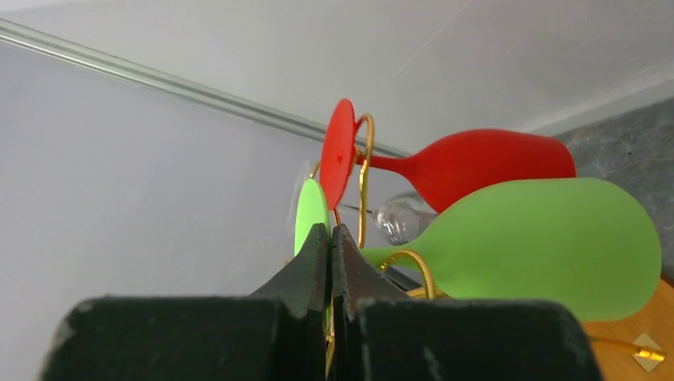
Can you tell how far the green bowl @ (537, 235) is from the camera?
Somewhere near 148 mm.
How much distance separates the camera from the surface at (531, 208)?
The depth is 155 mm.
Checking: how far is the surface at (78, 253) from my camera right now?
The depth is 635 mm.
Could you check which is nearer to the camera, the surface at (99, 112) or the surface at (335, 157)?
I'd say the surface at (335, 157).
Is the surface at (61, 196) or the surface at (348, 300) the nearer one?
The surface at (348, 300).
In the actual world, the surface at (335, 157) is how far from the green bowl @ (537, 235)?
They're about 129 mm apart.
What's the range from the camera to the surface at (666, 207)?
It's roughly 362 mm from the lens.
